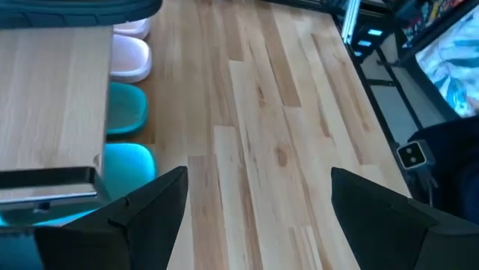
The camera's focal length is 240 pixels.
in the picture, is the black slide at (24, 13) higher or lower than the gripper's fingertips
higher
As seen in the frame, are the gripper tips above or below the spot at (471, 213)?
above
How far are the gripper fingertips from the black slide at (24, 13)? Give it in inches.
about 9.3 in
